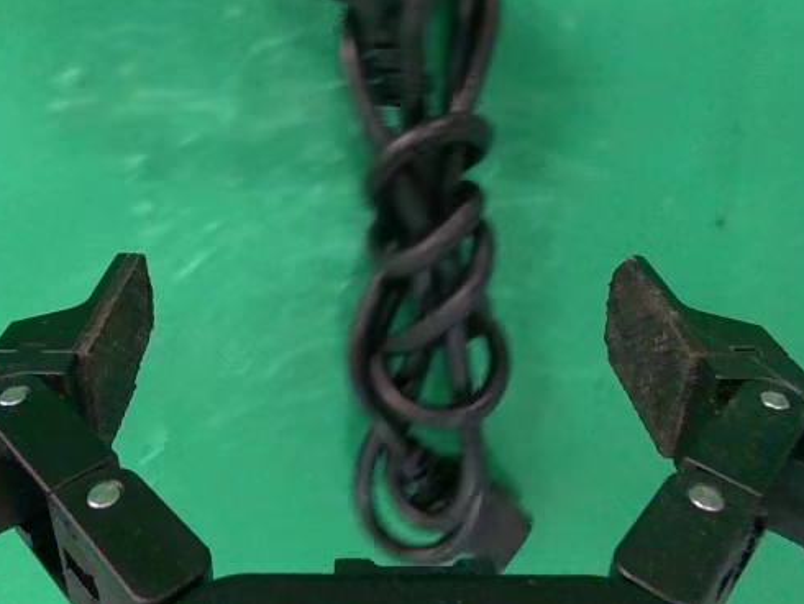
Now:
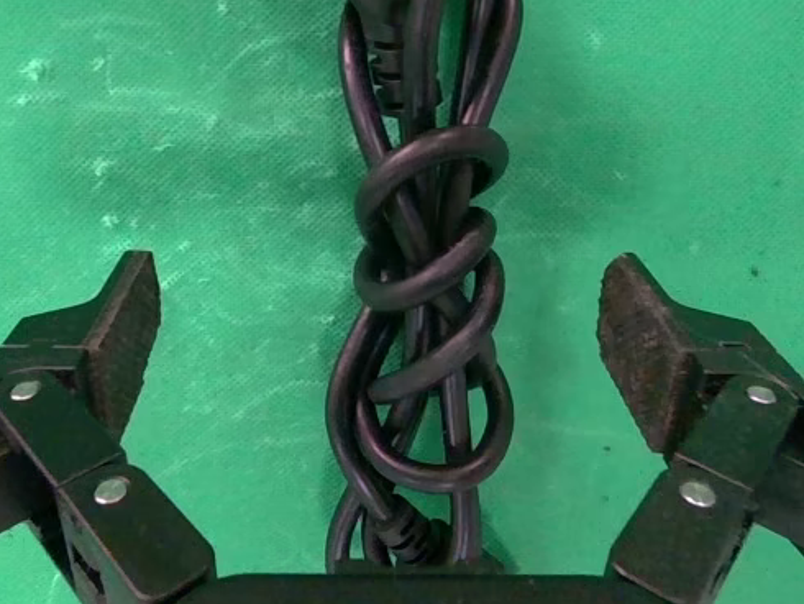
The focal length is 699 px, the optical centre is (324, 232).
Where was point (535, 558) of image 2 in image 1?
[539, 489]
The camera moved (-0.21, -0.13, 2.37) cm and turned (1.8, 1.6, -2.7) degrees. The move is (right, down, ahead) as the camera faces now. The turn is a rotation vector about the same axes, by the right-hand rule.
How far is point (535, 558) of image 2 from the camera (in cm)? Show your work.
Match in image 1: (539, 489)
Lens distortion: small
With the camera's turn undone = (539, 489) rotated by (-1.8, -1.6, 2.7) degrees = (507, 522)
Parallax in y = 522 - 558 = -36 px
Pixels from centre = 522 - 232 = 290 px
Depth = (focal length * move down - pixels from centre * move ahead) / parallax = (699 * (-0.13) - 290 * 2.37) / (-36) = (-90.87 - 687.3) / (-36) = -778.17 / (-36) = 21.6 cm
